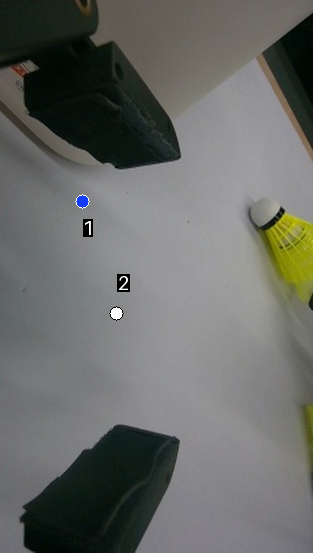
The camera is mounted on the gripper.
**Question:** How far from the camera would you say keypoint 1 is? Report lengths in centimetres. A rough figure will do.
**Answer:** approximately 15 centimetres

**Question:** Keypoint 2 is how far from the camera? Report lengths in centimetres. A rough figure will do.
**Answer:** approximately 15 centimetres

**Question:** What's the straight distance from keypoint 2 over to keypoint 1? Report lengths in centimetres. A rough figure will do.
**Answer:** approximately 6 centimetres

